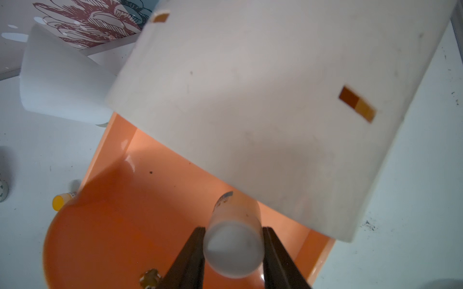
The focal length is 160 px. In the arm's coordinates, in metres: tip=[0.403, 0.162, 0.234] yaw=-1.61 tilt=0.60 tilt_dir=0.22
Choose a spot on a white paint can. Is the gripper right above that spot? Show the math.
White paint can: pixel (232, 250)
Going straight down, the gripper lands at: (233, 235)
Error right in the picture ≈ 0.002 m
Error up in the picture ≈ -0.001 m
Picture right, in the arm's axes = (cos(yaw), sin(yaw)) = (cos(-1.61), sin(-1.61)) = (-0.039, -0.999)
Picture up, in the arm's axes = (-sin(yaw), cos(yaw)) = (0.999, -0.039)
Move = error right * picture right + error up * picture up = 0.002 * (-0.039, -0.999) + (-0.001) * (0.999, -0.039) = (-0.001, -0.002) m
New position = tip + move = (0.403, 0.162) + (-0.001, -0.002) = (0.402, 0.160) m
Distance to move = sqrt((-0.001)^2 + (-0.002)^2) = 0.002 m
Lined up (within 0.02 m)? 0.002 < 0.02, so yes
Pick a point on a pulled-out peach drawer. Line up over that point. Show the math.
Pulled-out peach drawer: pixel (120, 225)
Going straight down, the gripper lands at: (233, 235)
Error right in the picture ≈ -0.110 m
Error up in the picture ≈ -0.015 m (as if seen from straight overhead; perspective puts the point's pixel above the landing spot)
Picture right, in the arm's axes = (cos(yaw), sin(yaw)) = (cos(-1.61), sin(-1.61)) = (-0.039, -0.999)
Picture up, in the arm's axes = (-sin(yaw), cos(yaw)) = (0.999, -0.039)
Move = error right * picture right + error up * picture up = -0.110 * (-0.039, -0.999) + (-0.015) * (0.999, -0.039) = (-0.011, 0.110) m
New position = tip + move = (0.403, 0.162) + (-0.011, 0.110) = (0.392, 0.272) m
Distance to move = sqrt((-0.011)^2 + 0.110^2) = 0.111 m
Lined up before the move (within 0.02 m)? 0.111 >= 0.02, so no
